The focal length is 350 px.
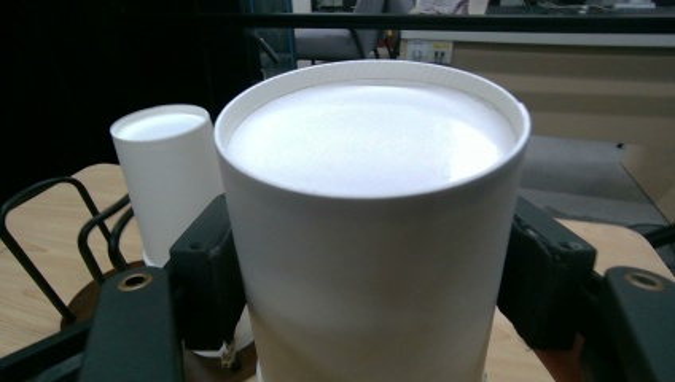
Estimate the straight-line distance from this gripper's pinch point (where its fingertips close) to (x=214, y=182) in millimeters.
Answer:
130

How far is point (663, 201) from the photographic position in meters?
1.46

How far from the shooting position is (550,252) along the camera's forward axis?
0.228 feet

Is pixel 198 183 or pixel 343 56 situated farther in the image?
pixel 343 56

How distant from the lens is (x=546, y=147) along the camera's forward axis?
79.63 inches

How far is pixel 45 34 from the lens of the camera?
42.23 inches

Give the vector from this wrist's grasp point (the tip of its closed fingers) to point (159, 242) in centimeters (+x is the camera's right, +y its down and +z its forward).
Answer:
(-11.9, 2.6, 10.2)

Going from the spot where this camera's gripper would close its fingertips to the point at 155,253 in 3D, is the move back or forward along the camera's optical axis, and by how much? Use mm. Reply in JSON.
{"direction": "forward", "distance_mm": 109}

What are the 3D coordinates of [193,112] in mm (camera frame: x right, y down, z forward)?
(-88, -48, 212)

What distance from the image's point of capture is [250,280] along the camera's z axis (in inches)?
2.71

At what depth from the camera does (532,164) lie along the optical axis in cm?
185.0

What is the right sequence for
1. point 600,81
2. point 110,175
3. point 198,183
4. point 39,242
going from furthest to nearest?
point 600,81, point 110,175, point 39,242, point 198,183

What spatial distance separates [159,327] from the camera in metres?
0.05

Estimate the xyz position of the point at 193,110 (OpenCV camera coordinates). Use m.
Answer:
(-0.089, -0.050, 0.216)

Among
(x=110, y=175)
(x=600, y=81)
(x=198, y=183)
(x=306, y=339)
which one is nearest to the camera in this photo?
(x=306, y=339)

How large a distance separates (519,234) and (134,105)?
151.6 cm

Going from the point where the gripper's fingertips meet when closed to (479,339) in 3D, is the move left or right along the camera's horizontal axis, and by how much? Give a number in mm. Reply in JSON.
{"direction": "right", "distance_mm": 22}

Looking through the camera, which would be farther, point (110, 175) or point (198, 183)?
point (110, 175)

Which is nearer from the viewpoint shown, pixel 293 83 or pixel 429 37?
pixel 293 83

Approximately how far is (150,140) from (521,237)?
0.592 ft

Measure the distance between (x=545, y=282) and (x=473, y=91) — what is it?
4.3 centimetres

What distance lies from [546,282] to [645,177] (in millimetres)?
2071

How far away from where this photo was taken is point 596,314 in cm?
6.5

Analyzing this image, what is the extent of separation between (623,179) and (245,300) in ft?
7.15

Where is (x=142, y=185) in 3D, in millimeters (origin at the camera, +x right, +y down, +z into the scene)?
(-111, -3, 197)

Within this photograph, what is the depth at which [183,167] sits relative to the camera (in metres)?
0.20
